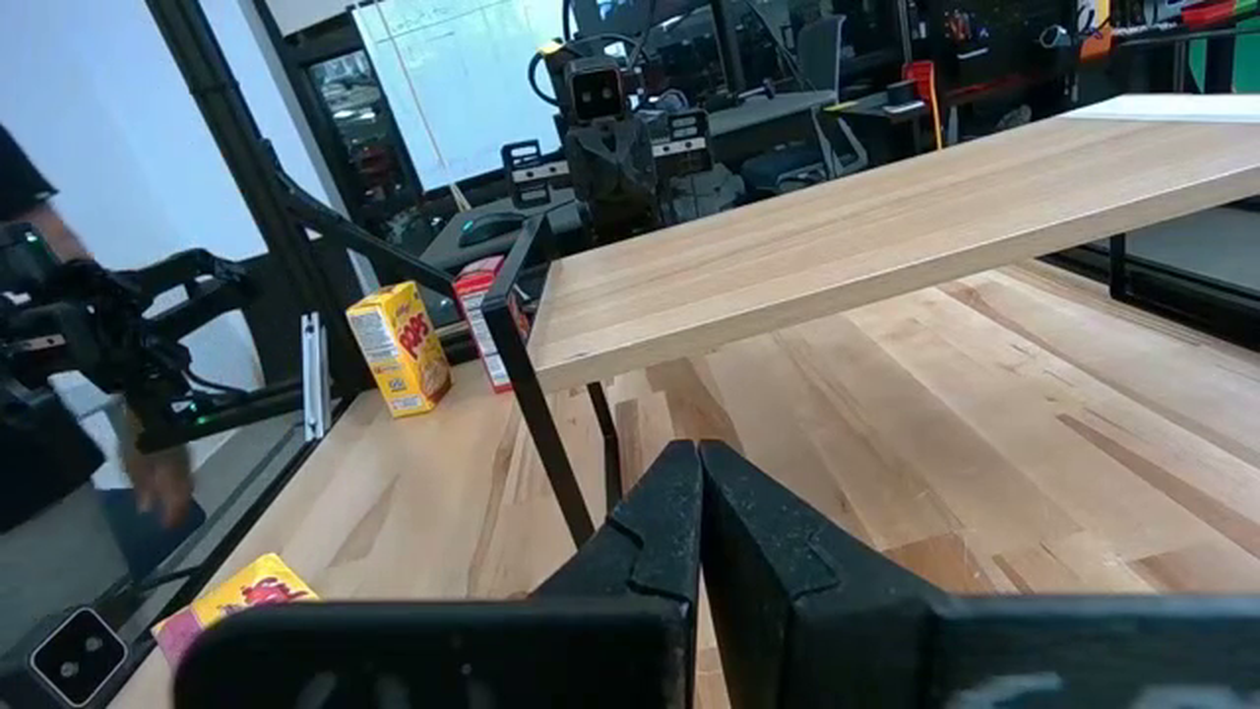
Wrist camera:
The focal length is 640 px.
Input: Set the gripper width for the yellow cereal box at x=390, y=323: how wide is it? Give it in cm.
Output: 7.7cm
Input: At what distance from the camera does the yellow cereal box at x=390, y=323 appear? Give it in cm.
Output: 62.4cm
Input: Quick question, how long is the yellow cereal box at x=390, y=323? Give it in cm.
Output: 12.9cm
